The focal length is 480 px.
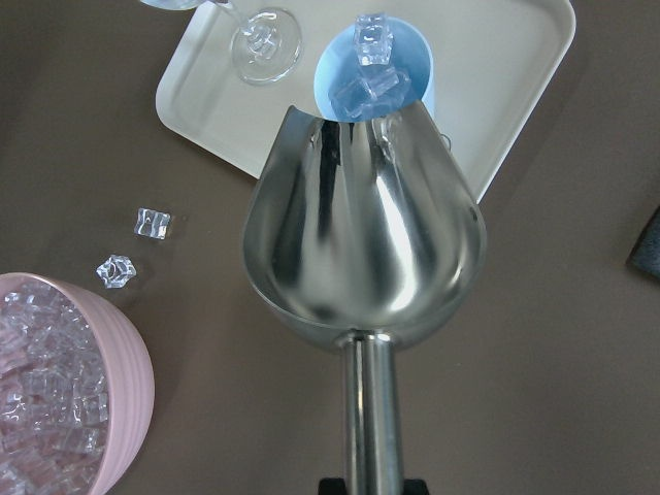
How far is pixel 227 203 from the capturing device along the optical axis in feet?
1.377

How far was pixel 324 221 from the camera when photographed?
0.155m

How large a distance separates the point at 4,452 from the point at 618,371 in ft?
1.570

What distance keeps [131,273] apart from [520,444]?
35.2 centimetres

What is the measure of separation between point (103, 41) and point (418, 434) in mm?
476

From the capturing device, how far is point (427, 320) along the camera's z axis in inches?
5.96

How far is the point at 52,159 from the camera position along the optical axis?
496 millimetres

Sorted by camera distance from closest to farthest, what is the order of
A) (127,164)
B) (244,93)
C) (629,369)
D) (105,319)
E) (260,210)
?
(260,210) → (629,369) → (105,319) → (244,93) → (127,164)

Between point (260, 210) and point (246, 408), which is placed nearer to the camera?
point (260, 210)

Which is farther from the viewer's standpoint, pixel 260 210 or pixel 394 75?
pixel 394 75

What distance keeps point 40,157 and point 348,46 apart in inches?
14.69

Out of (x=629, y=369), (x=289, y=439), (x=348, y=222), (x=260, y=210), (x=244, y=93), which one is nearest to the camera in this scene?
(x=348, y=222)

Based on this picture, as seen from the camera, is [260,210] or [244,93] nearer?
[260,210]

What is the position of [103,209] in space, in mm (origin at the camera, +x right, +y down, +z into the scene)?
(-223, -35, 467)

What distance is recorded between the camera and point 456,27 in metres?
0.365

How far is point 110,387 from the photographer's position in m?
0.325

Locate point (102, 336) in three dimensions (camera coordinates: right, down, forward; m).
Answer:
(-0.161, 0.064, 0.336)

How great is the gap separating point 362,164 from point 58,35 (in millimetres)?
504

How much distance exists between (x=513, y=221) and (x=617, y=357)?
0.364 ft

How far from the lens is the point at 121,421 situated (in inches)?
13.00

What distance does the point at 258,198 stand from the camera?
0.178m

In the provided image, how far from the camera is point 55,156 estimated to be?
49.5cm

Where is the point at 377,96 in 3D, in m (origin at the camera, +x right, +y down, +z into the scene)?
(0.031, -0.100, 0.318)
